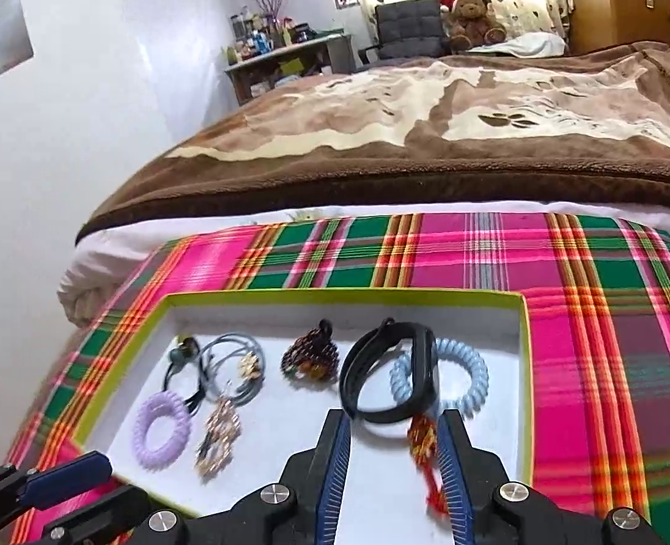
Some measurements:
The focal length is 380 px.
the spot at [352, 500] depth value:
158 millimeters
lens-to-pale blue coil distance:
197 millimeters
depth to the spot at [599, 260]:
232 millimeters
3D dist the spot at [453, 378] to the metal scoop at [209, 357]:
Not in view
